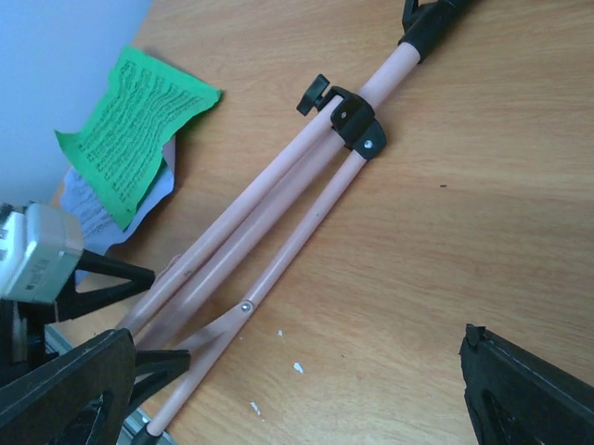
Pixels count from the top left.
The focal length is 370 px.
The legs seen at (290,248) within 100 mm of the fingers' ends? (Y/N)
N
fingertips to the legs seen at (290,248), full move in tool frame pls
left by 6 mm, down by 70 mm, forward by 172 mm
